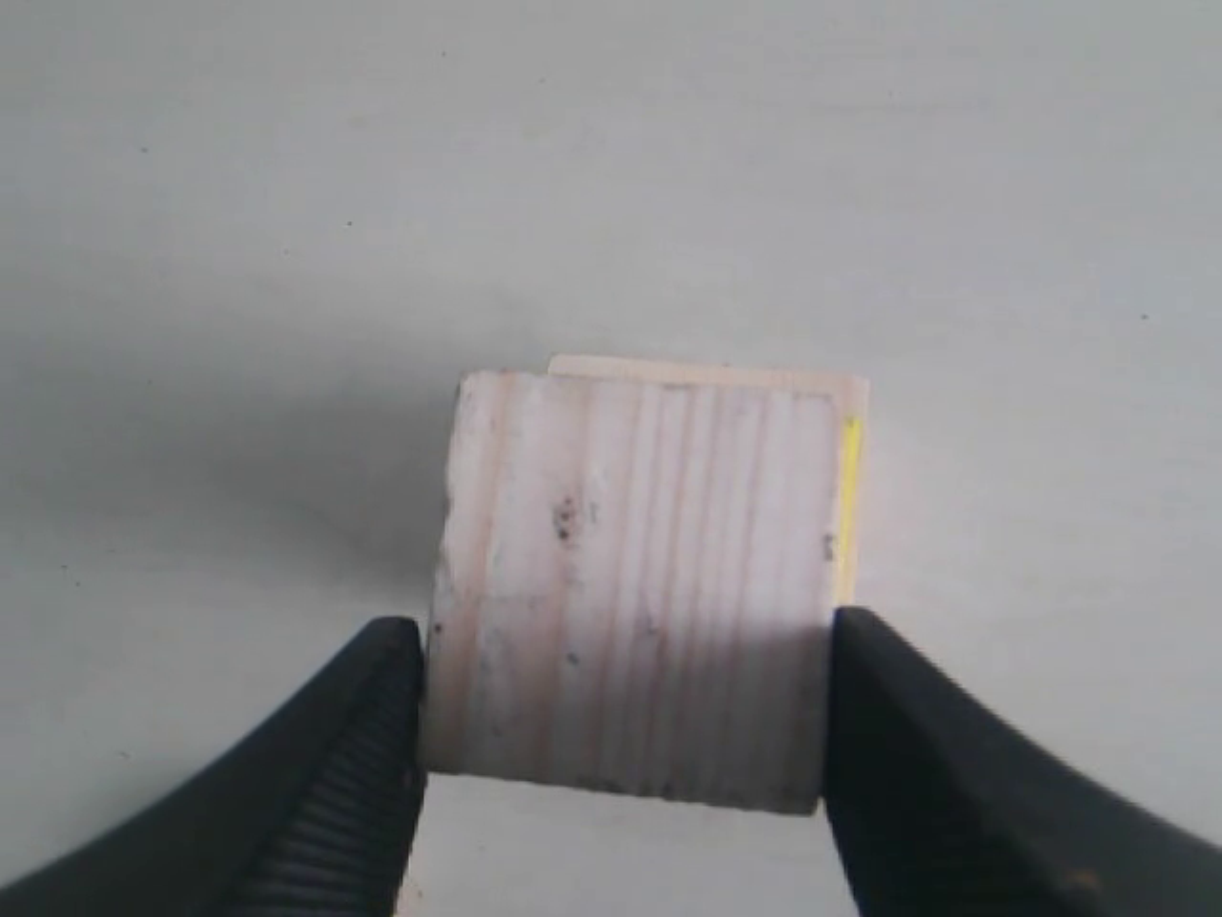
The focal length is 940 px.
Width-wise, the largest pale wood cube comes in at 1.9 in.
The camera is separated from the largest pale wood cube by 4.4 in.
